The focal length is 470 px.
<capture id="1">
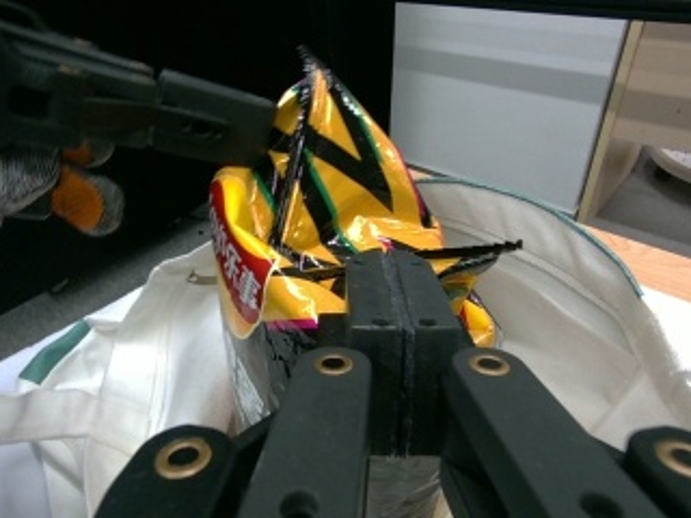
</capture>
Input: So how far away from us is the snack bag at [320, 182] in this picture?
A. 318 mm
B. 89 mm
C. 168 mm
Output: C
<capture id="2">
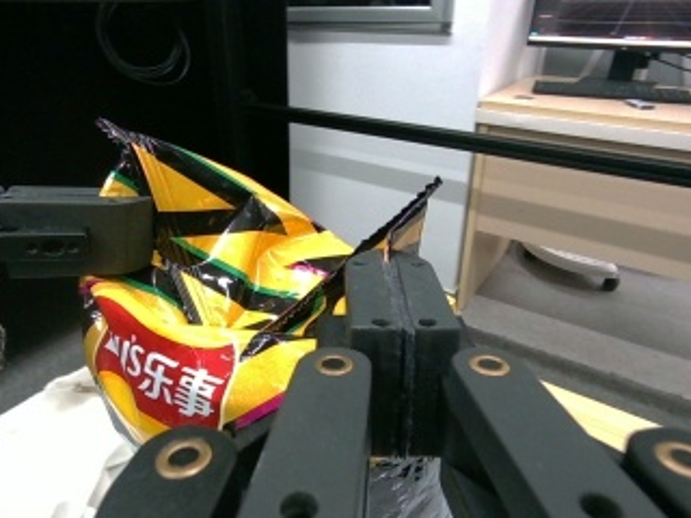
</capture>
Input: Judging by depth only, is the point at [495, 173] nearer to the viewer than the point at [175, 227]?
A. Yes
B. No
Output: B
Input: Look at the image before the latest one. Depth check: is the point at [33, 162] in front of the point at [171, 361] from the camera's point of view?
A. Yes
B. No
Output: A
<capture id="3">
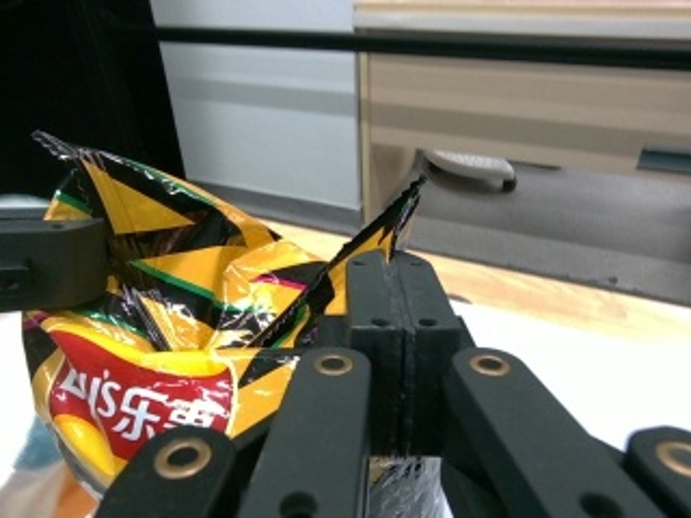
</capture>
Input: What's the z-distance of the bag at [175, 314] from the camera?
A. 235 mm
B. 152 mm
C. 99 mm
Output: B
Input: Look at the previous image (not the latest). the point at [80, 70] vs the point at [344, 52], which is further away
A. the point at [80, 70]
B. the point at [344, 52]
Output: B
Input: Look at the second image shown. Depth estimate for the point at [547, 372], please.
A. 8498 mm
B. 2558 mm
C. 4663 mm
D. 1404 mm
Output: D
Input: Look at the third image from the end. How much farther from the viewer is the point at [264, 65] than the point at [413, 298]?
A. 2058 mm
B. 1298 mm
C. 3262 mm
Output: B
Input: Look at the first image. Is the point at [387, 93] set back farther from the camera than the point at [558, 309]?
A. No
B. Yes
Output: B
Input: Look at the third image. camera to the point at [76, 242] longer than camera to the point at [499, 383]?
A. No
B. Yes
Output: B
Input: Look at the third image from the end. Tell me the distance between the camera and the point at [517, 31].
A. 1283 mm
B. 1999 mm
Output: A
